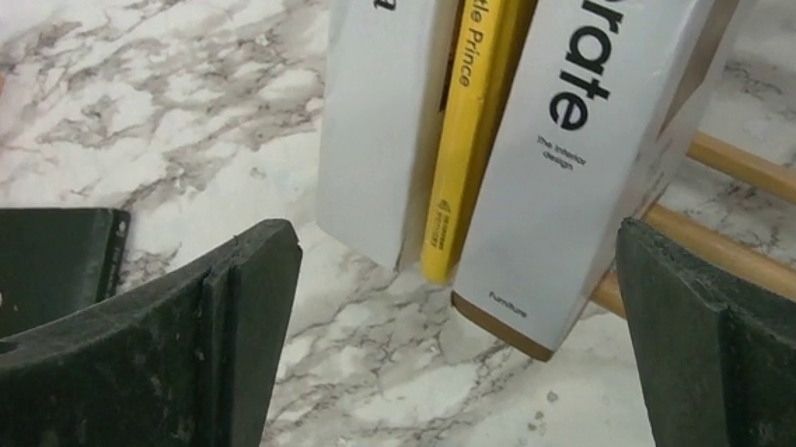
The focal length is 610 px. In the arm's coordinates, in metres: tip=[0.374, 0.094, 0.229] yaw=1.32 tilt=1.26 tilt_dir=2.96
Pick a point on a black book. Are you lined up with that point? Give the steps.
Black book: at (20, 265)
Going straight down, the gripper lands at: (501, 277)
Offset right in the image ≈ -0.352 m
Offset up in the image ≈ 0.047 m
Image right, in the arm's axes = (cos(yaw), sin(yaw)) = (cos(1.32), sin(1.32)) = (0.248, 0.969)
Image up, in the arm's axes = (-sin(yaw), cos(yaw)) = (-0.969, 0.248)
Move = offset right × image right + offset up × image up = -0.352 × (0.248, 0.969) + 0.047 × (-0.969, 0.248) = (-0.133, -0.329) m
Goal = tip + move = (0.374, 0.094) + (-0.133, -0.329) = (0.241, -0.235) m
Distance to move = √((-0.133)² + (-0.329)²) = 0.355 m
Lined up (within 0.02 m)? 0.355 ≥ 0.02, so no
